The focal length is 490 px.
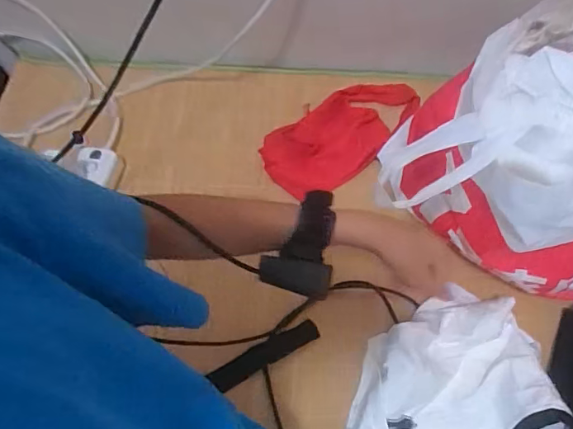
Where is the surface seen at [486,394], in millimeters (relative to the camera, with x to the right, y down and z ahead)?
(242, 217, 543)

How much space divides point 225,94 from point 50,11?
28.2 cm

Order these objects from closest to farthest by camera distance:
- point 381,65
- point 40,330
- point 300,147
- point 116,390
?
1. point 40,330
2. point 116,390
3. point 300,147
4. point 381,65

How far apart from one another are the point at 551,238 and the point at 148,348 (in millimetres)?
375

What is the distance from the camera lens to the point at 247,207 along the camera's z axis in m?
0.485

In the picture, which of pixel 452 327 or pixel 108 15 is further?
pixel 108 15

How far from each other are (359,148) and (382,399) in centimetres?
38.3

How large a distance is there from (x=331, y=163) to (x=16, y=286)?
1.815 feet

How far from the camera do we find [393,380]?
528 millimetres

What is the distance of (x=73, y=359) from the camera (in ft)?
0.835

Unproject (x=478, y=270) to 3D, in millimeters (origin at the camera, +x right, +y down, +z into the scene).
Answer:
(264, 75, 631)

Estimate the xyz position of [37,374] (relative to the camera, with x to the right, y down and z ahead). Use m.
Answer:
(-0.105, 0.071, 0.235)

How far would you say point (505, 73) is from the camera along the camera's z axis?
1.947 feet

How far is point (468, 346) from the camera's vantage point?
567 millimetres

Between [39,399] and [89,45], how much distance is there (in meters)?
0.809

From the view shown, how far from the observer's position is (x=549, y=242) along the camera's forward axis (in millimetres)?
458

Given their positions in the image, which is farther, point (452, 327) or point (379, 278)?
point (379, 278)

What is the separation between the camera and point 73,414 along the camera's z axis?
0.244m

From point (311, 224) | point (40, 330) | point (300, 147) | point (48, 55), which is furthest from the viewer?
point (48, 55)

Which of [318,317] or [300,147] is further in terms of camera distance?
[300,147]

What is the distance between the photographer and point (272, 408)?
23.54 inches

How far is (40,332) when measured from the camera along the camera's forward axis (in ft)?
0.801

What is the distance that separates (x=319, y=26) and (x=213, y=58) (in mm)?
174
